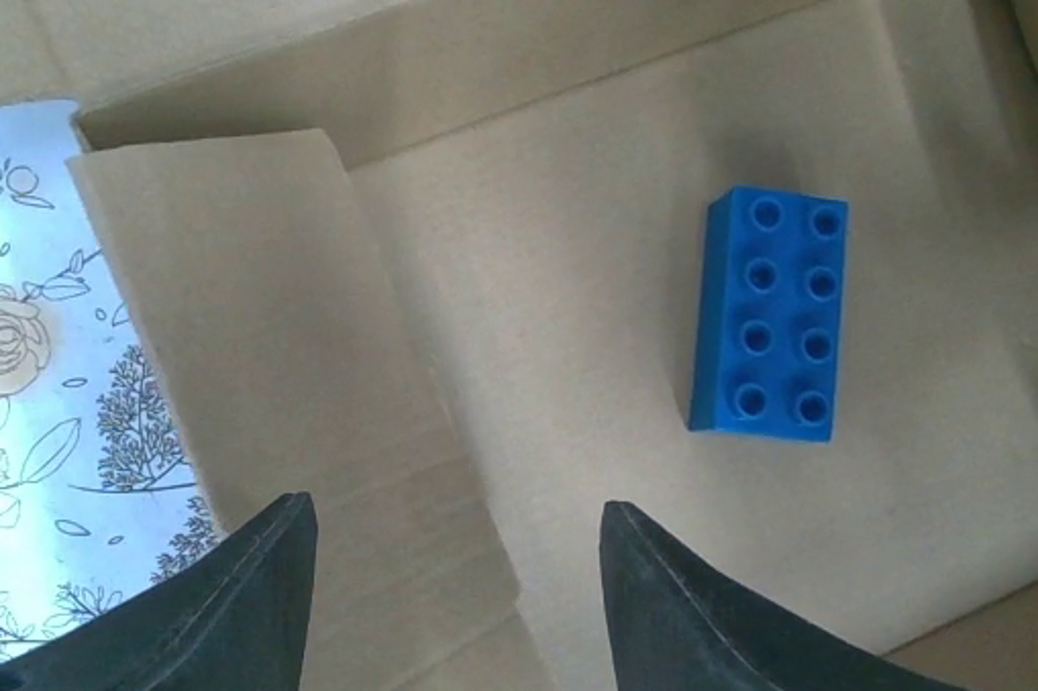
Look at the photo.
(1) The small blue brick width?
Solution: roughly 3.6 centimetres
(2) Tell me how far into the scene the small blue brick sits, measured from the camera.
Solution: Somewhere near 22.6 centimetres.
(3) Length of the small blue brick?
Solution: Around 6.4 centimetres long.
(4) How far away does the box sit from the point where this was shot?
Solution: 22.0 centimetres or so.
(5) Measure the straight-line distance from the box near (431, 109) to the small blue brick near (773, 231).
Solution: The distance is about 9.3 centimetres.
